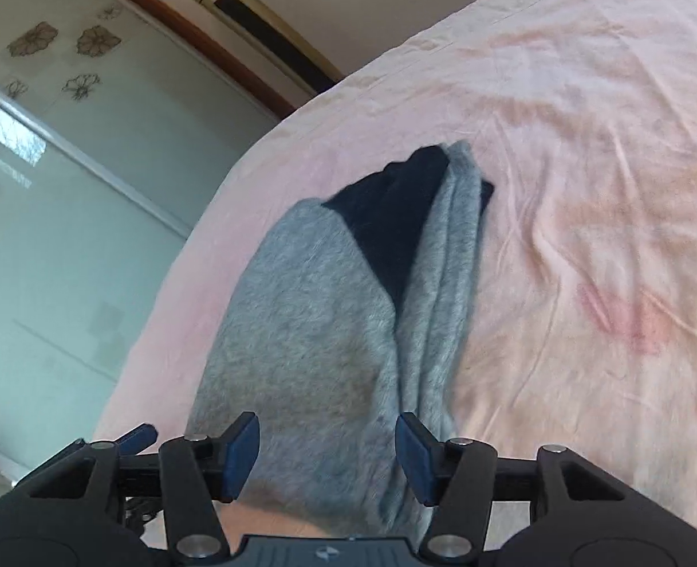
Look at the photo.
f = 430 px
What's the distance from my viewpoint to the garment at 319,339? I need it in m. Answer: It's roughly 0.241 meters from the lens.
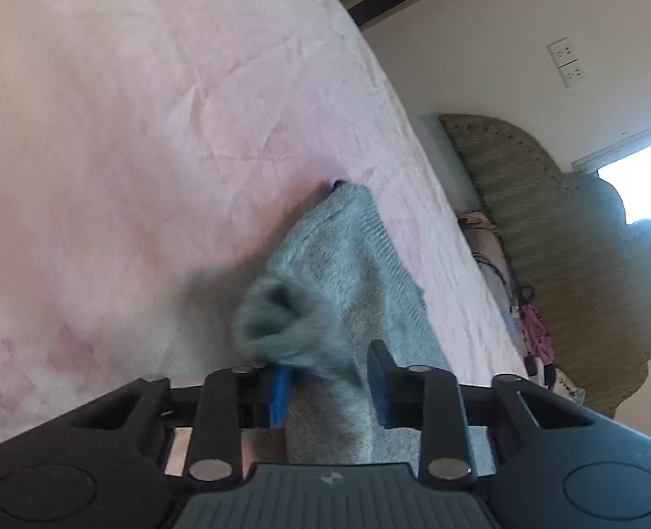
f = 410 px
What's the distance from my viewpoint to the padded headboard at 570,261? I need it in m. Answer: It's roughly 1.417 meters from the lens.
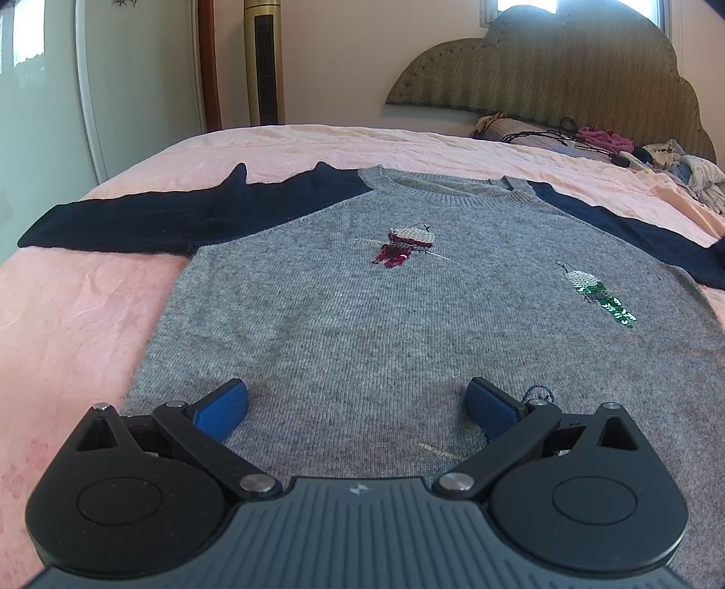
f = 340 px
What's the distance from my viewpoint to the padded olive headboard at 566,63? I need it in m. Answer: It's roughly 0.942 meters from the lens.
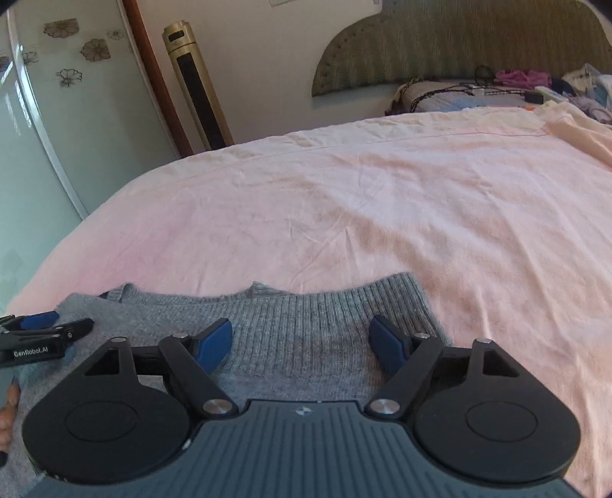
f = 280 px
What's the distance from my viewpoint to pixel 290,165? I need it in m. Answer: It's roughly 0.382 meters from the lens.
